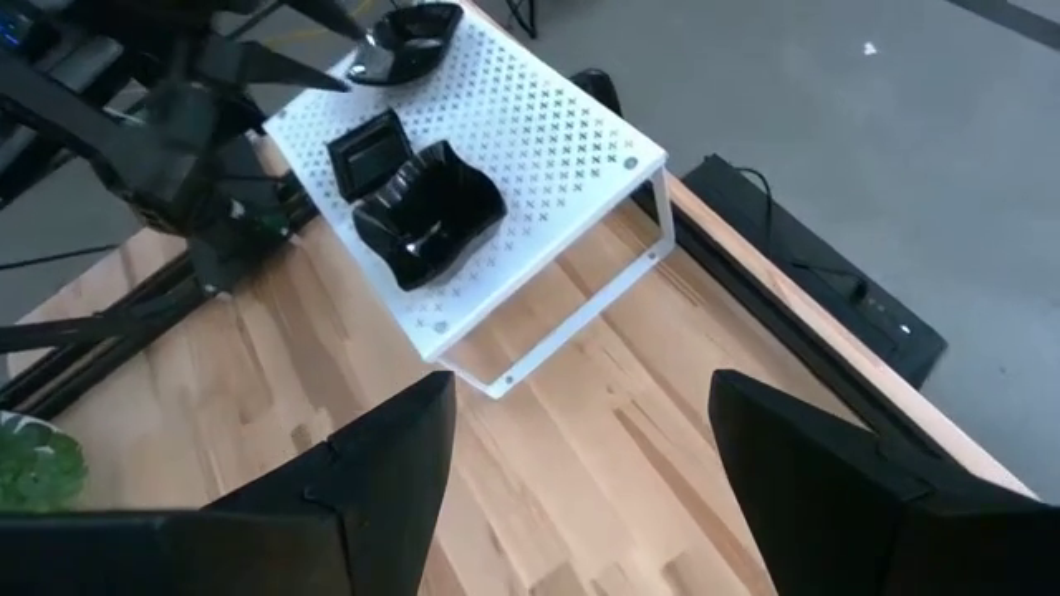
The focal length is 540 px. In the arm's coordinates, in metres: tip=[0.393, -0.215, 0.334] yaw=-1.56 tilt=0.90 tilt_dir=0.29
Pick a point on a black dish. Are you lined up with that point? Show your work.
Black dish: at (436, 209)
Spot straight below the gripper: (706, 532)
Offset right in the picture: about -0.151 m
Offset up in the picture: about 0.207 m
Picture right, in the arm's axes = (cos(yaw), sin(yaw)) = (cos(-1.56), sin(-1.56)) = (0.011, -1.000)
Picture up, in the arm's axes = (-sin(yaw), cos(yaw)) = (1.000, 0.011)
Move = offset right * picture right + offset up * picture up = -0.151 * (0.011, -1.000) + 0.207 * (1.000, 0.011) = (0.205, 0.153) m
Target = tip + move = (0.393, -0.215) + (0.205, 0.153) = (0.598, -0.062) m
Length of the move = sqrt(0.205^2 + 0.153^2) = 0.256 m
Lined up (within 0.02 m)? 0.256 >= 0.02, so no
